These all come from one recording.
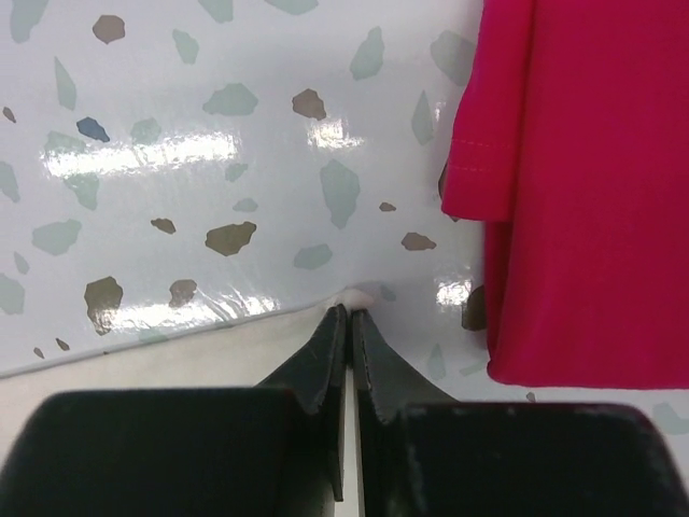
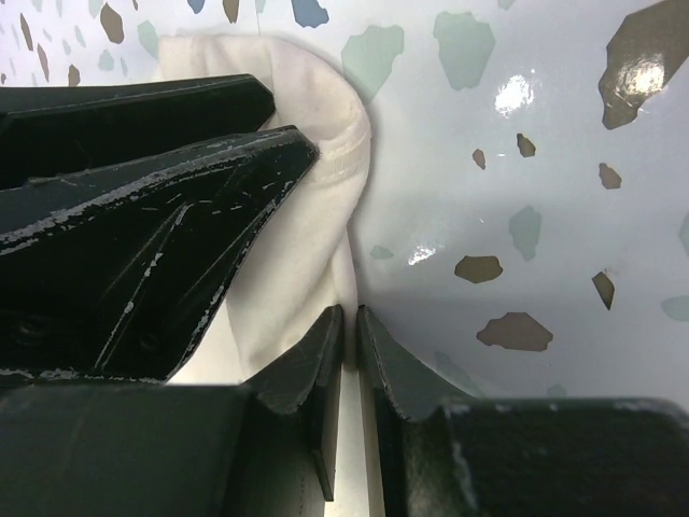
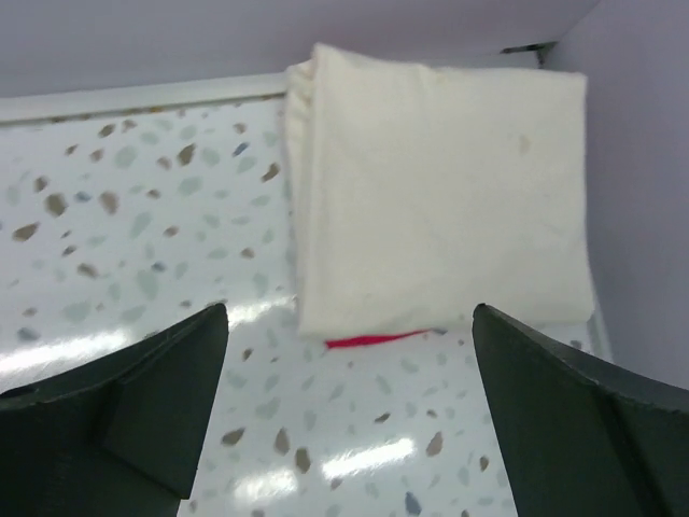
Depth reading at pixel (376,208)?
13.5 in
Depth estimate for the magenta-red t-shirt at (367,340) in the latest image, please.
14.3 in
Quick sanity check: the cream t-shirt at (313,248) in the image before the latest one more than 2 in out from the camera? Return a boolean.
True
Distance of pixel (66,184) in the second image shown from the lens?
3.4 in
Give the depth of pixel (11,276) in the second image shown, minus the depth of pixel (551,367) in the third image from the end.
-1.9 in
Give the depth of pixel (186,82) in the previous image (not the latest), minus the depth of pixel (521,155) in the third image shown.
-9.7 in
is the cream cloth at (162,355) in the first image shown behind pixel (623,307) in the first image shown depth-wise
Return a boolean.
True
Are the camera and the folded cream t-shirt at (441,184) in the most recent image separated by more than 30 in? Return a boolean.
False
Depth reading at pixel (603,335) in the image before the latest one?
4.1 in
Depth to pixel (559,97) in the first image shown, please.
4.0 in
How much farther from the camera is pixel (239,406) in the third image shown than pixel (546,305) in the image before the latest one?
9.4 in
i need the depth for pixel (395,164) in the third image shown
13.9 in
